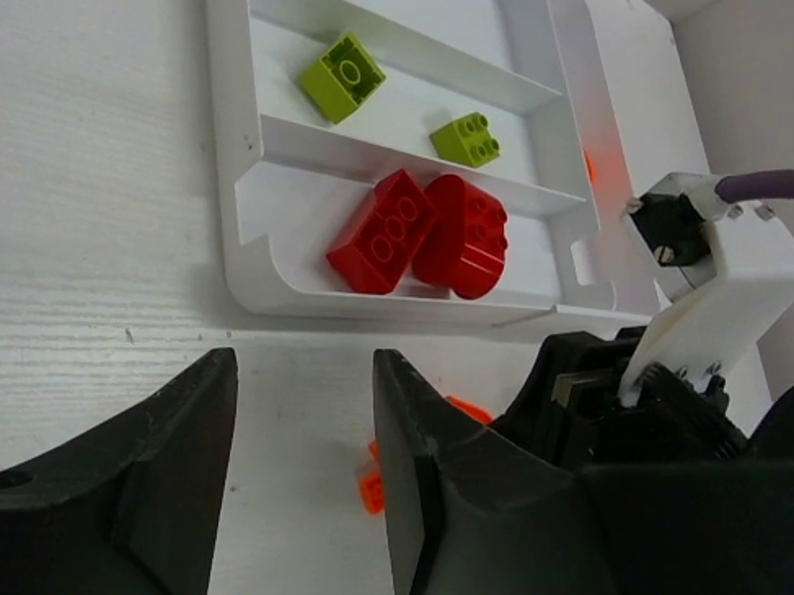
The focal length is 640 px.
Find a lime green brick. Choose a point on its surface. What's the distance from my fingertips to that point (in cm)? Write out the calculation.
Where the fingertips would meet: at (312, 362), depth ≈ 14.9 cm
Lime green brick: at (346, 75), depth ≈ 33.2 cm
Forward = object depth - fingertip depth = 33.2 - 14.9 = 18.3 cm
Right of the fingertips ≈ 1.0 cm
Down from the fingertips ≈ -12.9 cm
Total distance = sqrt(forward^2 + right^2 + down^2) = sqrt(18.3^2 + 1.0^2 + (-12.9)^2) = 22.4 cm
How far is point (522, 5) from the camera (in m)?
0.471
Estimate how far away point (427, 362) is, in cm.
34.3
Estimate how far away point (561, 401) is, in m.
0.207
